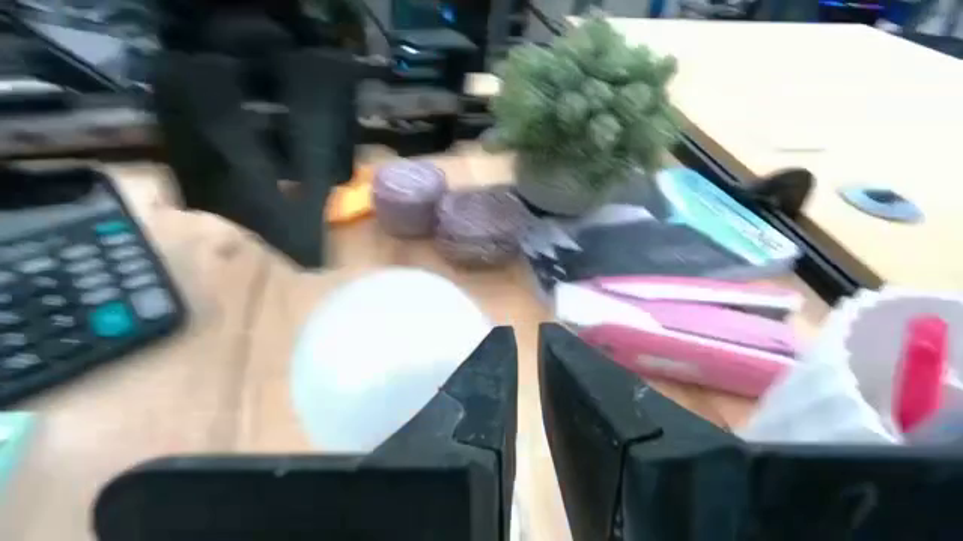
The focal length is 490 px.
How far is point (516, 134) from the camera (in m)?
0.351
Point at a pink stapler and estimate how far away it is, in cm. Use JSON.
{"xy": [686, 329], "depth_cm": 29.5}
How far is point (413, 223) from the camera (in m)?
0.377
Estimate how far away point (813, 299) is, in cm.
37.1
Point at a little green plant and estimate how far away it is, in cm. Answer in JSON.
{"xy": [580, 104], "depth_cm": 31.5}
